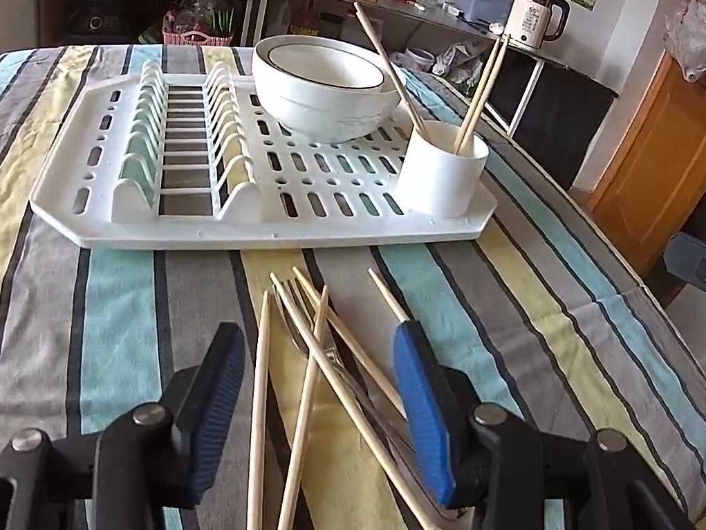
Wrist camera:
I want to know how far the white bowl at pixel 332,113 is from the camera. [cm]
roughly 36.4 centimetres
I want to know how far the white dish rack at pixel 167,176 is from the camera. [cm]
roughly 32.8 centimetres
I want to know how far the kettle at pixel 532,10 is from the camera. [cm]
roughly 120.1 centimetres
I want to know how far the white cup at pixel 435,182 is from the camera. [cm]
roughly 33.5 centimetres
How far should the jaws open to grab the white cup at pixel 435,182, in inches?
roughly 2.5 inches
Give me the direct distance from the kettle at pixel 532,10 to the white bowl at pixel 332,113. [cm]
roughly 128.0 centimetres
